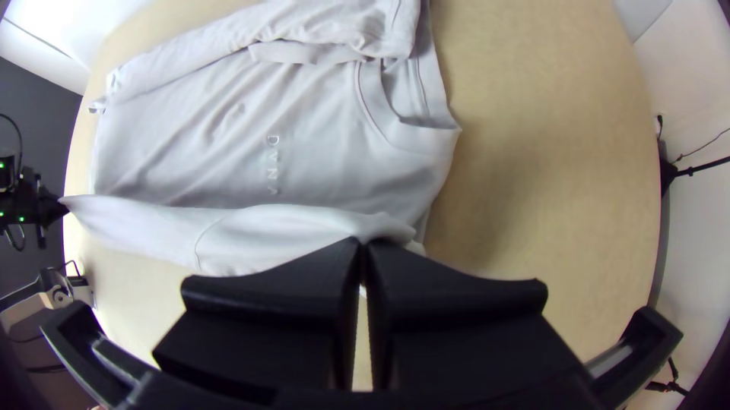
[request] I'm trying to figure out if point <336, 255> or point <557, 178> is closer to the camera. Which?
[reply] point <336, 255>
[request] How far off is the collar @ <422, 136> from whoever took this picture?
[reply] 19.7 cm
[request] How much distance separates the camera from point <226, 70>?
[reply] 24.6 cm
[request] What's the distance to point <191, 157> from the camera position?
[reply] 23.2 cm
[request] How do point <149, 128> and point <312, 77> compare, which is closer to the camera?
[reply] point <312, 77>
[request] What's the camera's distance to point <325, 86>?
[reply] 21.3 cm
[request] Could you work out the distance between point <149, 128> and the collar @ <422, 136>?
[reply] 34.6 cm
